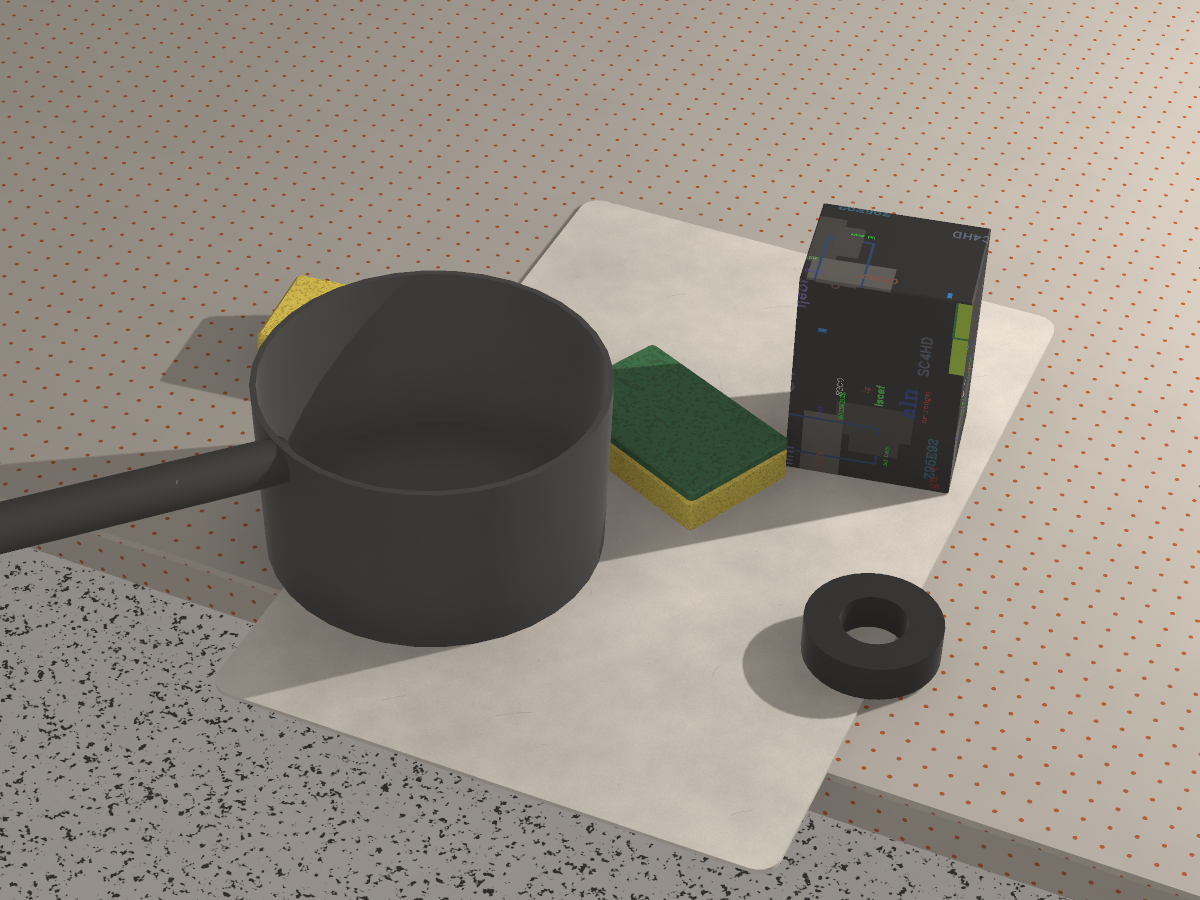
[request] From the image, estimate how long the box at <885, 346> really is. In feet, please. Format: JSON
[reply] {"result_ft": 0.4}
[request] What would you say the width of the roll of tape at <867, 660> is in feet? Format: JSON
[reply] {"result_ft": 0.2}
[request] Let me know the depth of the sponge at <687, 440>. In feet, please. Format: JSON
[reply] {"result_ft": 4.6}
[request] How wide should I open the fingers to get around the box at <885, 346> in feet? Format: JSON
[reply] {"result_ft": 0.3}
